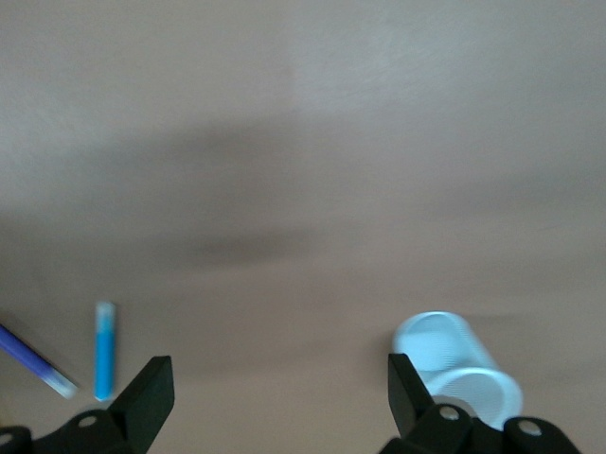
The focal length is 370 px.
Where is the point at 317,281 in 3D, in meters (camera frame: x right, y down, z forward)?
(0.014, 0.058, 0.402)

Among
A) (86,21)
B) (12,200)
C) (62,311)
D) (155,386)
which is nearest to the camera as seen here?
(155,386)

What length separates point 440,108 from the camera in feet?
1.123

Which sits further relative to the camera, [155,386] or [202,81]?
[202,81]

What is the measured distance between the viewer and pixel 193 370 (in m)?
0.441

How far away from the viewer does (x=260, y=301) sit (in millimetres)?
410

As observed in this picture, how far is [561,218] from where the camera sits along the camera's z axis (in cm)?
37.9

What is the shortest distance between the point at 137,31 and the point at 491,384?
47.1 cm

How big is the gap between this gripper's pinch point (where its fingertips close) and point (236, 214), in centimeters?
23.3

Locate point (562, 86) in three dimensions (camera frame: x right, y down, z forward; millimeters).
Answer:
(239, -132, 336)

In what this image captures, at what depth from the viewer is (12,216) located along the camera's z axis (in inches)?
14.79

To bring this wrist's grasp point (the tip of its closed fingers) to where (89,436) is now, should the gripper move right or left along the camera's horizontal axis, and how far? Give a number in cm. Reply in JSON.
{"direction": "left", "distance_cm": 4.7}

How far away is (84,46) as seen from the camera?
1.062 ft

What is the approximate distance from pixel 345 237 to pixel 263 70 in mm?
181

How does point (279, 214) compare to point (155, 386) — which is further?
point (279, 214)

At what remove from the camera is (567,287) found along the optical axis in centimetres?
40.5

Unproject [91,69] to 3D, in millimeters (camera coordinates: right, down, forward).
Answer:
(-194, -145, 330)

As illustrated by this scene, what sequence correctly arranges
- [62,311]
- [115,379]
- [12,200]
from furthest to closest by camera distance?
[115,379] > [62,311] > [12,200]

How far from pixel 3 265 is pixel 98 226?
12.1 centimetres

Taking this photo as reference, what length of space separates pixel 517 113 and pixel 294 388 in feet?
1.275

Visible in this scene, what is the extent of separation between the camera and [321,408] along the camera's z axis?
462 millimetres

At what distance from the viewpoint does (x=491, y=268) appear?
0.397 metres

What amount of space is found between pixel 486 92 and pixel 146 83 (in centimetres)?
31.4

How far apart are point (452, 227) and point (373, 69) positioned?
177mm

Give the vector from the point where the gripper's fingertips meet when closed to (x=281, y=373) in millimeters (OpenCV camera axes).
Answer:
(-18, 116, 280)

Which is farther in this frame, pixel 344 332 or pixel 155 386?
pixel 344 332

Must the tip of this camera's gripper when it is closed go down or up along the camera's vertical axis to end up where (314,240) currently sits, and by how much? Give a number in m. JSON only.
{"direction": "up", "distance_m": 0.047}
